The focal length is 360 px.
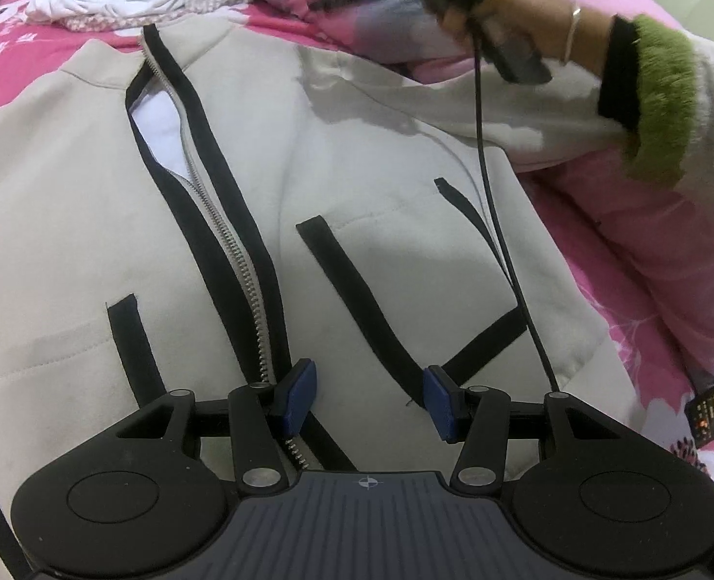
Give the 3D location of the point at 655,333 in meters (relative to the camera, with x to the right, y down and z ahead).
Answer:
(0.319, 0.048, 0.293)

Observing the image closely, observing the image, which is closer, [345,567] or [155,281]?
[345,567]

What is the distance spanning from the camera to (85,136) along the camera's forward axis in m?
0.183

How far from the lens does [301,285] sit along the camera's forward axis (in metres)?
0.178

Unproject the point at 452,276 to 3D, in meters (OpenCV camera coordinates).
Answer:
(0.056, -0.008, 0.208)

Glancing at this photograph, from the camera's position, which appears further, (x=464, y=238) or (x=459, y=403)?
(x=464, y=238)

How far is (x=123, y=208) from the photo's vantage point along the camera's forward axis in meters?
0.169

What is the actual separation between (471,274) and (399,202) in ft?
0.210

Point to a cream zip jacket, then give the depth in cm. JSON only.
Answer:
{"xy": [378, 172], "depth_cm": 24.0}

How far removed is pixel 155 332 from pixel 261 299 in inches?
2.02

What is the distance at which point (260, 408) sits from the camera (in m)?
0.092

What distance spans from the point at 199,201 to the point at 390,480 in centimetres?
17.8

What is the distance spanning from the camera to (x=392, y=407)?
16.4cm

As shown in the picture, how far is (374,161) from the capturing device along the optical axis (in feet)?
0.807

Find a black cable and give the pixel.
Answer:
[493, 212]

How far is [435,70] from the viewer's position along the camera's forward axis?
371mm

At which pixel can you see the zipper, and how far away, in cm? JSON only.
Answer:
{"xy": [233, 254], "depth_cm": 17.1}

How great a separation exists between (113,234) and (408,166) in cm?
19.9

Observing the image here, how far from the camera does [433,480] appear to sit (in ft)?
0.209

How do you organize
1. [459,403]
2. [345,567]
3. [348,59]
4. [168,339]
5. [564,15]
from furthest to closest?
1. [348,59]
2. [564,15]
3. [168,339]
4. [459,403]
5. [345,567]

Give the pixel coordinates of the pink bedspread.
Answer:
(8, 49)
